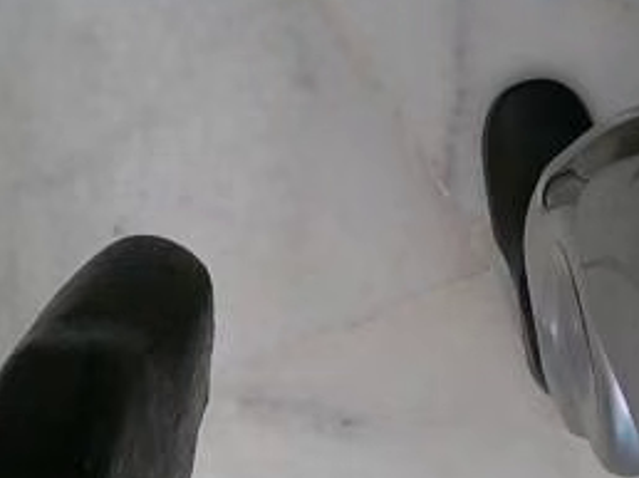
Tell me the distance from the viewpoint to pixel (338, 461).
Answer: ~0.637 m
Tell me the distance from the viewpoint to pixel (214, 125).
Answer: ~0.613 m
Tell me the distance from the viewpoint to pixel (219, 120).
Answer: ~0.612 m
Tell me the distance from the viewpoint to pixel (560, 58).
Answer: ~0.577 m
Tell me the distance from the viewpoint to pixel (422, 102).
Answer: ~0.593 m
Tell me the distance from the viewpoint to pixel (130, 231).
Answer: ~0.633 m
